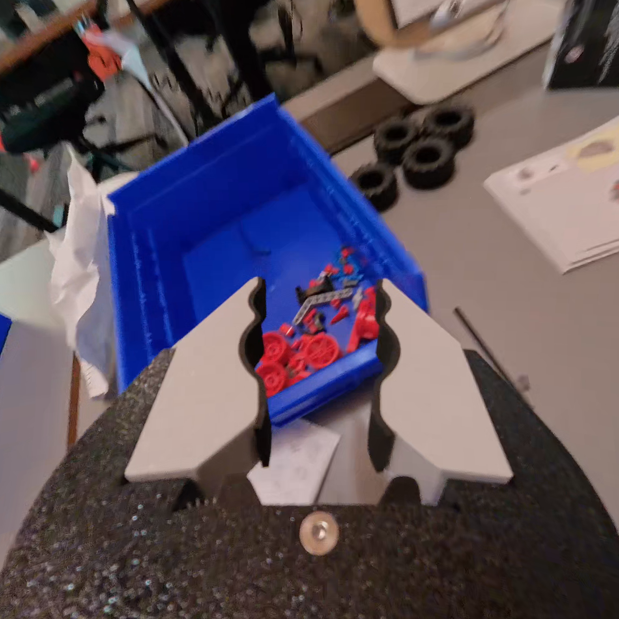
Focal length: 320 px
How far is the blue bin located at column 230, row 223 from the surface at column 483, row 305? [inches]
Straight line: 12.5 inches.
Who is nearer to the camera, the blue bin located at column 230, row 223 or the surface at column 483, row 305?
Closer: the surface at column 483, row 305
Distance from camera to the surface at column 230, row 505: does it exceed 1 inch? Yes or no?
yes
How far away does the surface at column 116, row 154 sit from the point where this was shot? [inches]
Estimated at 82.4 inches.
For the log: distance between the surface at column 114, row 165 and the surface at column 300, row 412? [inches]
roughly 88.6 inches
